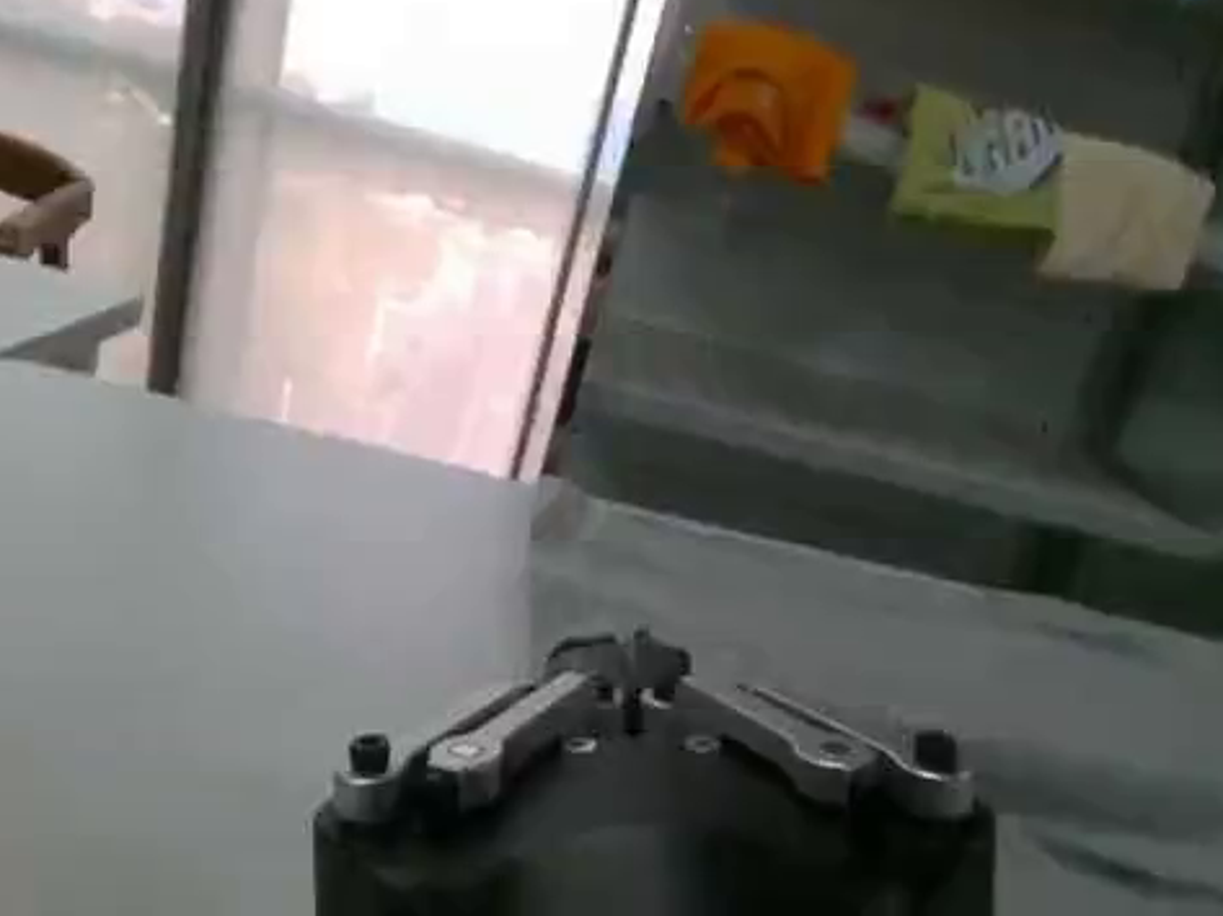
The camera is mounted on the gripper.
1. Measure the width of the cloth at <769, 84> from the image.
179 millimeters
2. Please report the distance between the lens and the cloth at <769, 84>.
926 millimeters
